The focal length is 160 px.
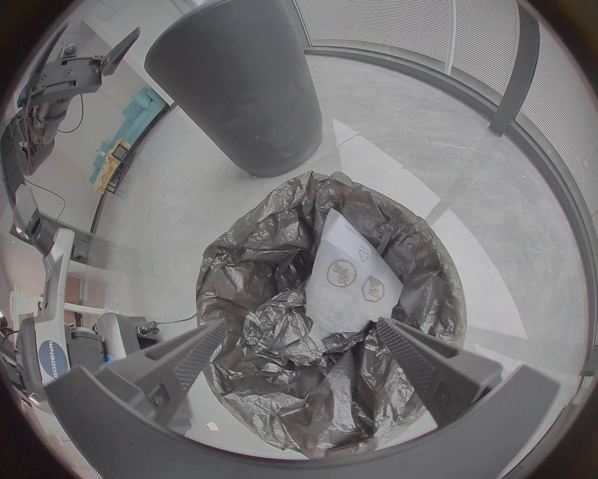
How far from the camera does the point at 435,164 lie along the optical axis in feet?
1.05

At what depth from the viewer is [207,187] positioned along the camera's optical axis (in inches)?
23.71

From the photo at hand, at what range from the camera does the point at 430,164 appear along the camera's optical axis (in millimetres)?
326

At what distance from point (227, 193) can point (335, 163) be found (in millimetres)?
382

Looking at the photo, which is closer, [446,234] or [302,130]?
[446,234]

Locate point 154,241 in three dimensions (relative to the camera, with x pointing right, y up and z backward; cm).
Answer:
(-74.0, -0.6, -65.4)

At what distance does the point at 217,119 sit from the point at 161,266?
2.129ft

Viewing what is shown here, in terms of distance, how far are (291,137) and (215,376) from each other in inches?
17.21

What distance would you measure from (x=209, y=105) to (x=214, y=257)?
0.31m

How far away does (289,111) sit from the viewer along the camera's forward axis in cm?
28.5

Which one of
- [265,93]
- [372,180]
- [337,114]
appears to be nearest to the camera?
[265,93]

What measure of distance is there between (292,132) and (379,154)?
24.2cm

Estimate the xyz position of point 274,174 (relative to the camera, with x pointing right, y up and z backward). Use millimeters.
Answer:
(-71, 190, -446)

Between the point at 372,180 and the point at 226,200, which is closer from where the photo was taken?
the point at 372,180

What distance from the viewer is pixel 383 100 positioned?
1.444 feet

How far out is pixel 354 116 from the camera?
0.46 m

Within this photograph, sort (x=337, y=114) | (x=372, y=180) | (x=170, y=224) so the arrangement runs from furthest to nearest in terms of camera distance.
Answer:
(x=170, y=224) → (x=337, y=114) → (x=372, y=180)

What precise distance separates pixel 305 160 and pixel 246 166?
172 mm

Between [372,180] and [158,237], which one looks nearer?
[372,180]

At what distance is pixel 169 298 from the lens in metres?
0.50

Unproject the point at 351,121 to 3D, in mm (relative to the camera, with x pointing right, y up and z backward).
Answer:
(175, 395, -452)

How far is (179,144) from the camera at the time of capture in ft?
2.98

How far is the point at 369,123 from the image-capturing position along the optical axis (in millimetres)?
426
